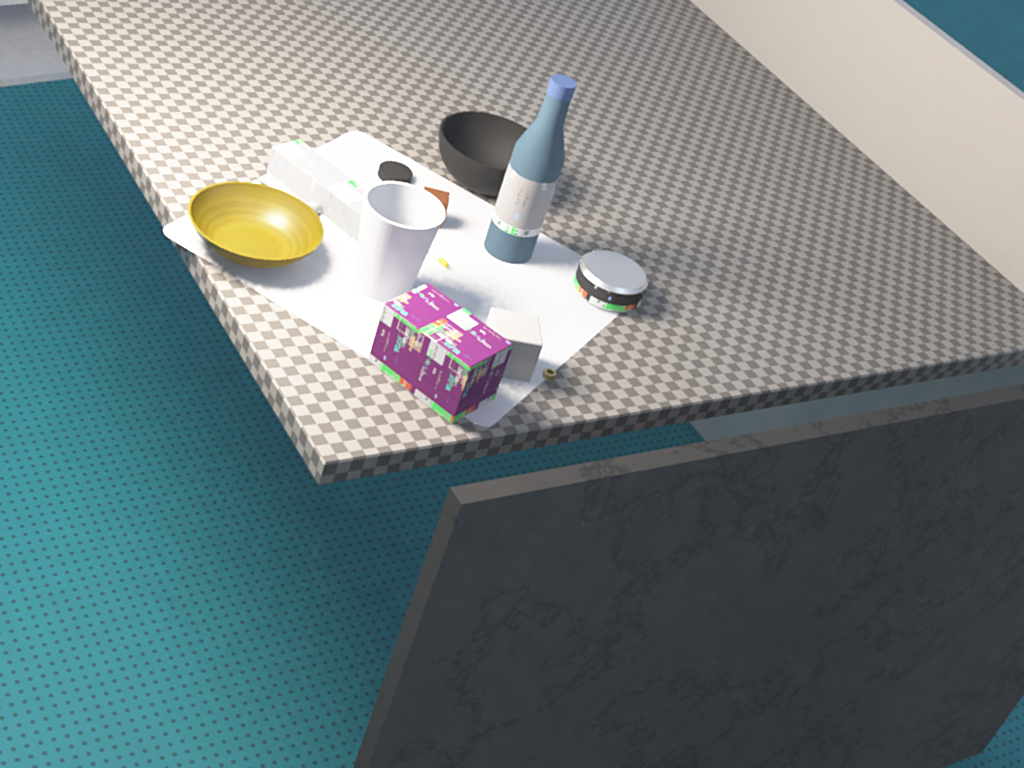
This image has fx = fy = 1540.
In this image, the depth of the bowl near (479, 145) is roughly 1.99 meters.
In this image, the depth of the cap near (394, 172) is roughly 1.89 meters.
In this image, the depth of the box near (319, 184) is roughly 1.78 meters.
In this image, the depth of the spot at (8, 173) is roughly 2.79 meters.
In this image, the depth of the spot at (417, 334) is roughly 1.54 meters.
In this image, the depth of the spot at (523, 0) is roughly 2.44 meters.
